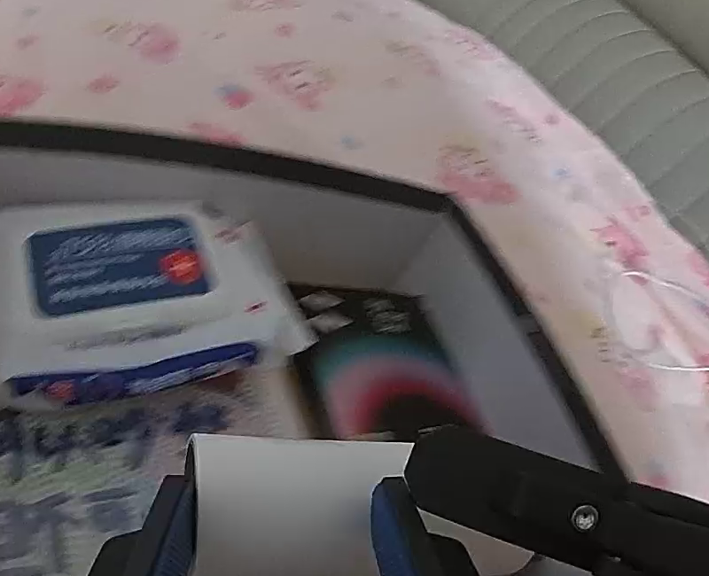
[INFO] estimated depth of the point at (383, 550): 10 cm.
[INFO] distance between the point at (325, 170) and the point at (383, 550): 22 cm.
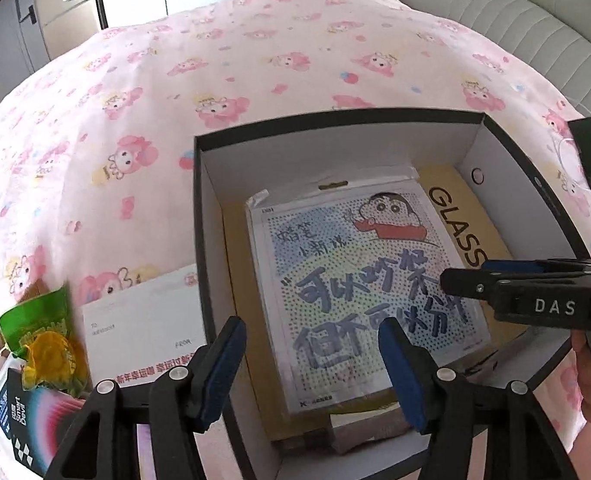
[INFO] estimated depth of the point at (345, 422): 13 cm.
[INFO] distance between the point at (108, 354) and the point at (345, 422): 20 cm.
